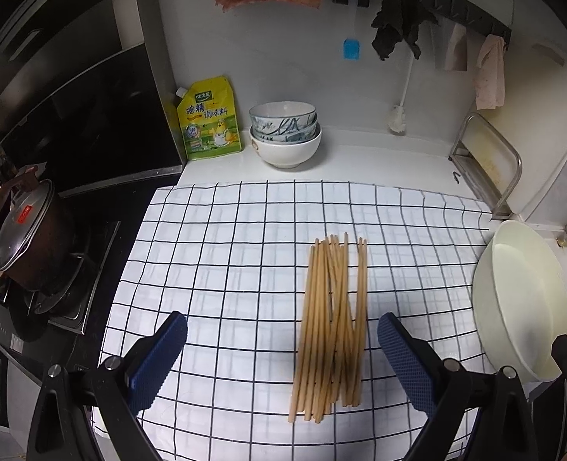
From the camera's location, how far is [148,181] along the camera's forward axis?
18.59 inches

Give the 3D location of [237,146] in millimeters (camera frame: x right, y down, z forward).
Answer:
(-102, -187, 501)

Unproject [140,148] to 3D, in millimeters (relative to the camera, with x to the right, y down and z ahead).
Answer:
(-309, -185, 429)

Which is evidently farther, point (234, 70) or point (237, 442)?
point (234, 70)

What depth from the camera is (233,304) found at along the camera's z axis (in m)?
0.30

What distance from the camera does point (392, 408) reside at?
8.00 inches

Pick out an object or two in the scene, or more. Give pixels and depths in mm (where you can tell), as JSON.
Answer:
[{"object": "lidded pot", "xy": [26, 239]}, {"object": "metal rack", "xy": [479, 179], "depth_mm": 435}, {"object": "white black-checked cloth", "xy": [225, 267], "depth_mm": 331}, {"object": "yellow seasoning pouch", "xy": [209, 119], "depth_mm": 454}]

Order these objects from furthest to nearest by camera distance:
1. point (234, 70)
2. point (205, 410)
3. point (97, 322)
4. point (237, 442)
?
point (234, 70), point (97, 322), point (205, 410), point (237, 442)

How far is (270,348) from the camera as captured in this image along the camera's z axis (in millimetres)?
261

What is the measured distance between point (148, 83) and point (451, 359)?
0.51 metres

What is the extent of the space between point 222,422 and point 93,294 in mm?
300

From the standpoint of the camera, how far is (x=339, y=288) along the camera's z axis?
301 mm

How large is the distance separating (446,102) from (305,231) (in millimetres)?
468

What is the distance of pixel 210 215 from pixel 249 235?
0.08 m

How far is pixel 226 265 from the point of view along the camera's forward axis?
1.094 ft

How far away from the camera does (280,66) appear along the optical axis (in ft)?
1.27

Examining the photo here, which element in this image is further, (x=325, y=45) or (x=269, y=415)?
(x=325, y=45)

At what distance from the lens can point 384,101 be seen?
43.3cm
